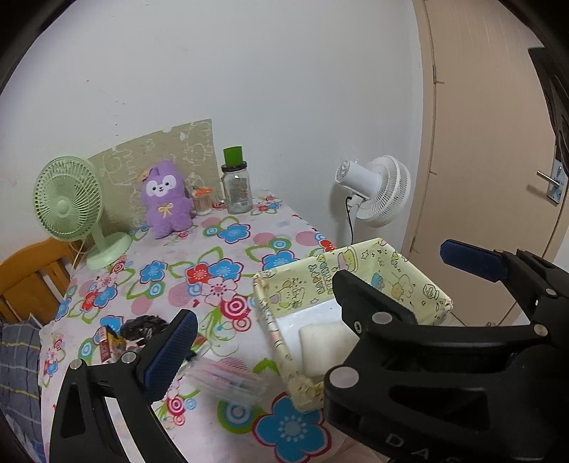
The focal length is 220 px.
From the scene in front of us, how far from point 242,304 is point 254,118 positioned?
0.576m

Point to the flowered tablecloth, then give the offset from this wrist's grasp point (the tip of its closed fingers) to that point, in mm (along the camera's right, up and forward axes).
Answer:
(221, 278), offset (-123, -20, 265)

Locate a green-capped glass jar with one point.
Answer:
(237, 185)

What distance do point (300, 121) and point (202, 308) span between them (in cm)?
67.2

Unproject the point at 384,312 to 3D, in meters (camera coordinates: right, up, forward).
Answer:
(0.034, -0.022, 0.068)

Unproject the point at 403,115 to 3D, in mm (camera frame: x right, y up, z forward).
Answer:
(587, 670, 834)

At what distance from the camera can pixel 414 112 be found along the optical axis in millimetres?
843

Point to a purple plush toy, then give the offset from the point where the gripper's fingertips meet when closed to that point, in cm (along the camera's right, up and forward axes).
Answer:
[165,199], offset (-32.3, 16.6, 38.2)

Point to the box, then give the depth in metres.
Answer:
(402,271), 0.263 metres

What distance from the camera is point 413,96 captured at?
787 millimetres

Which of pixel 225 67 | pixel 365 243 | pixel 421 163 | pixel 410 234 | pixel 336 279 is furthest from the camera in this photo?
pixel 410 234

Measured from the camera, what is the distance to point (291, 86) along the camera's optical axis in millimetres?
592

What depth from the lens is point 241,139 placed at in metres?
0.631

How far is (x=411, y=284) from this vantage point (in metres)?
0.248

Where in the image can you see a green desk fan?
(68, 207)

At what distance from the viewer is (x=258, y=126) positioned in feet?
2.071

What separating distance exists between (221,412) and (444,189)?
4.046ft

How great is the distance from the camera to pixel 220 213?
2.047 feet

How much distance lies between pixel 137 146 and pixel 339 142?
0.732 meters

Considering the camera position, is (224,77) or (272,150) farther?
(272,150)

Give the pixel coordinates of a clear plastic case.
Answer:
(228, 381)

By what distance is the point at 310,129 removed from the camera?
71.1 cm

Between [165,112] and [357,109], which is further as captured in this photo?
[357,109]
